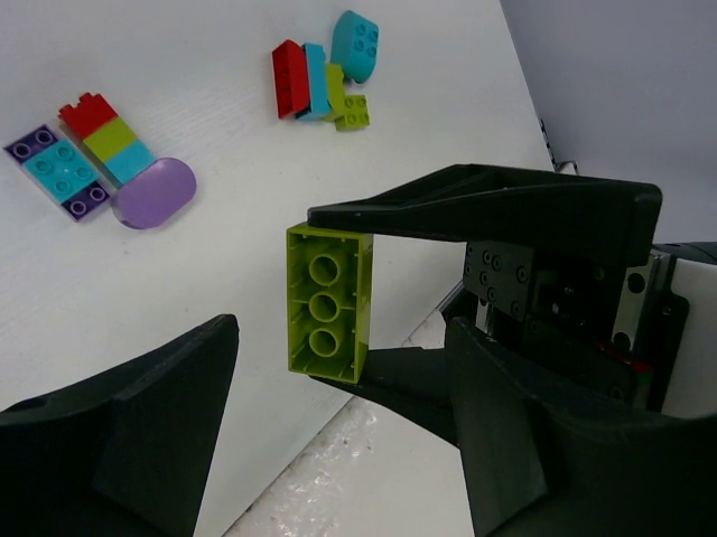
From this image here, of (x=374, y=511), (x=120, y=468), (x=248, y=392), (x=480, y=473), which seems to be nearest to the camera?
(x=120, y=468)

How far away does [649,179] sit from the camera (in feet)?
2.19

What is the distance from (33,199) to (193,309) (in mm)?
142

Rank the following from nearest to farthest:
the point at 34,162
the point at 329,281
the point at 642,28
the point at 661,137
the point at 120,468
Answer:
the point at 120,468, the point at 329,281, the point at 34,162, the point at 642,28, the point at 661,137

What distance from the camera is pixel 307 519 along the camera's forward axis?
46.1cm

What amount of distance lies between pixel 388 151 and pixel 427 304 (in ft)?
0.64

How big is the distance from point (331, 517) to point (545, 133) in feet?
2.16

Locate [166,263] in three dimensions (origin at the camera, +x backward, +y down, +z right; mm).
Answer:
(-365, -10, -157)

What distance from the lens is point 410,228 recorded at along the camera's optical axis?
0.16m

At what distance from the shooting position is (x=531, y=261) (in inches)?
6.60

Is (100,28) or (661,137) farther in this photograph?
(661,137)

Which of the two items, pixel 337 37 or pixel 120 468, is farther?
pixel 337 37

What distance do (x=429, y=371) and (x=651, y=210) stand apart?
0.364ft

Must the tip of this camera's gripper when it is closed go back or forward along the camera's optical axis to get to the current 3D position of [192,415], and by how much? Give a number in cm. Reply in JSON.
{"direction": "back", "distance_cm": 3.9}

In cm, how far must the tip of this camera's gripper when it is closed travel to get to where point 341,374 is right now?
4.4

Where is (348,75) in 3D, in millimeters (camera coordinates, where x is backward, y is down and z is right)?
(-436, -200, -5)

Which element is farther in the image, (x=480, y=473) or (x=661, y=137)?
(x=661, y=137)

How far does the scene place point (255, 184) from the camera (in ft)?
1.34

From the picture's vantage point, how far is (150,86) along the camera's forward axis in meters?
0.35

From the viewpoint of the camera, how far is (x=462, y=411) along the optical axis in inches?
4.93

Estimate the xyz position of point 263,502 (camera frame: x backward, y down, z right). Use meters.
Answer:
(-0.430, 0.225, -0.089)

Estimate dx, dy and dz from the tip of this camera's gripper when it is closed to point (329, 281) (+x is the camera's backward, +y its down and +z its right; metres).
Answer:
(-0.025, -0.015, -0.004)

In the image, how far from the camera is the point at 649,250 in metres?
0.12

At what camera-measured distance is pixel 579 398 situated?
79 millimetres

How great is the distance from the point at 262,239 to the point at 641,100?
1.865 feet

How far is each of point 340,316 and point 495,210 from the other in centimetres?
7.6

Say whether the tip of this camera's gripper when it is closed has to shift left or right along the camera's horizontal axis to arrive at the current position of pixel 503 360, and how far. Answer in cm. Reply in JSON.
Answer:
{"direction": "right", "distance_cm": 4.0}
